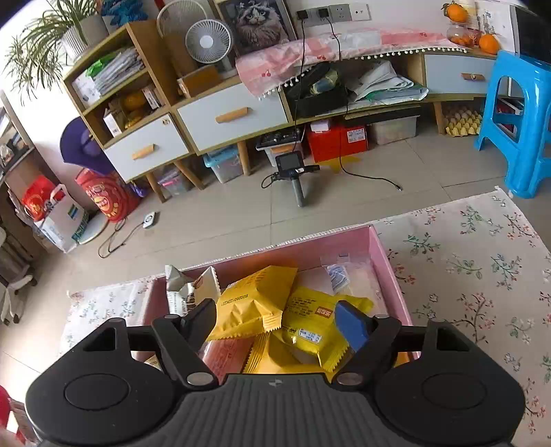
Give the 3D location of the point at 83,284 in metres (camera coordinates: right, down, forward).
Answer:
(-0.958, 0.207, 0.996)

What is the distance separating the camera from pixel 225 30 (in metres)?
0.663

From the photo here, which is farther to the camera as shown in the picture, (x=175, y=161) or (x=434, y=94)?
(x=175, y=161)

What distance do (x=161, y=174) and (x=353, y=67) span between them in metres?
0.948

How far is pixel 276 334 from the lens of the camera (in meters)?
0.206

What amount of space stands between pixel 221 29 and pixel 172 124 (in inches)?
16.19

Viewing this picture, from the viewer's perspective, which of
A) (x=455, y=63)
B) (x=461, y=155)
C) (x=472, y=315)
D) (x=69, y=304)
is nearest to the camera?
(x=472, y=315)

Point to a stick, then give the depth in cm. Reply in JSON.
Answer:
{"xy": [293, 171], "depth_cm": 79.9}

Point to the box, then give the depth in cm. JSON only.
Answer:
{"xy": [388, 272], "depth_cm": 20.1}

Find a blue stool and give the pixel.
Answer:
(526, 140)

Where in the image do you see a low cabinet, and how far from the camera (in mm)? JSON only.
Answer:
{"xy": [234, 113], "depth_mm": 816}

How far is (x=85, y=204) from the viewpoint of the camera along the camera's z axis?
1343 millimetres

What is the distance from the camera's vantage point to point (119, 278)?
0.923 metres

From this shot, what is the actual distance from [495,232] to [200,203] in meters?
1.033

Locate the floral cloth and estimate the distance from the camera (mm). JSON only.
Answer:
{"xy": [482, 254], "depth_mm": 219}

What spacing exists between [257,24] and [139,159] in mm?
750

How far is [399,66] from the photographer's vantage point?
75.2 centimetres

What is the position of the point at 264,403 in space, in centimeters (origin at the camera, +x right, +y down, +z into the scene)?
(-0.3, 3.5, 4.8)

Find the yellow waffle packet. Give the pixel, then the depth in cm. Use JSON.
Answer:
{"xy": [253, 303], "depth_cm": 18.1}

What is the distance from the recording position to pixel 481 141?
0.730 meters

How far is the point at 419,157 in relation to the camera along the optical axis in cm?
83.9

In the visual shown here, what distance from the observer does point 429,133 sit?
917 mm

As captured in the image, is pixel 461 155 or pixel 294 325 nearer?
pixel 294 325
